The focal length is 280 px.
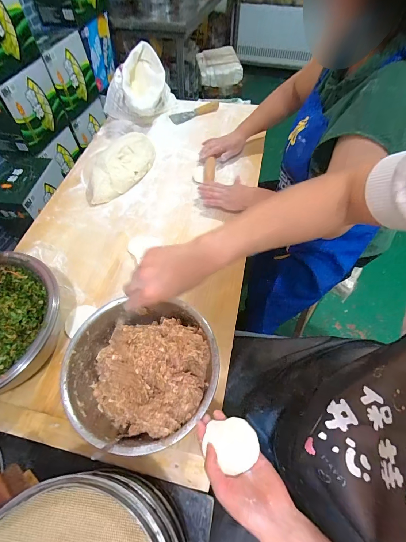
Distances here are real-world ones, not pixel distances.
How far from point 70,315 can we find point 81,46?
4.371ft

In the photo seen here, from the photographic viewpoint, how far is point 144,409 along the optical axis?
42.7 centimetres

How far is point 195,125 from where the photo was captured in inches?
40.98

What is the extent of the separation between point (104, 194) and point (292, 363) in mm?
665

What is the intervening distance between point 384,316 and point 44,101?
1.827 m

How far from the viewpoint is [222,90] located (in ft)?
5.788

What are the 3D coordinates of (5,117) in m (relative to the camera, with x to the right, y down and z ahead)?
(-0.773, -0.598, 1.068)

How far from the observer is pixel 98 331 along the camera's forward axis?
0.516 metres

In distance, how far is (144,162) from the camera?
0.859 m

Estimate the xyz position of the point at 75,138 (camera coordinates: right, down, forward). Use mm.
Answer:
(-648, -668, 1397)

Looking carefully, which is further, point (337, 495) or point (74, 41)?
point (74, 41)

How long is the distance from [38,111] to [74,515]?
4.505ft

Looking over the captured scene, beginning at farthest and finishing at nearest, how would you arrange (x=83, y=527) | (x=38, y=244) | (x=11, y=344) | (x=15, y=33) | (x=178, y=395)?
1. (x=15, y=33)
2. (x=38, y=244)
3. (x=11, y=344)
4. (x=178, y=395)
5. (x=83, y=527)

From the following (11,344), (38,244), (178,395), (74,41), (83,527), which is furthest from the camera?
(74,41)

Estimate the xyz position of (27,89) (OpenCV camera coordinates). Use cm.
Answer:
(-69.3, -71.4, 108.5)

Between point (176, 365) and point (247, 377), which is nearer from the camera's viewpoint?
point (176, 365)

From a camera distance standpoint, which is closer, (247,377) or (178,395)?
(178,395)

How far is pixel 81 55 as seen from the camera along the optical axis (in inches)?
50.97

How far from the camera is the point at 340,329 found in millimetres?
1373

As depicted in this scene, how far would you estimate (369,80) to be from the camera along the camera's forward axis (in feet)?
1.650

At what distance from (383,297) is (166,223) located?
118.4 centimetres

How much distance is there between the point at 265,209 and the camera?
36.9 centimetres

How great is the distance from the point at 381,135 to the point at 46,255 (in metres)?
0.799
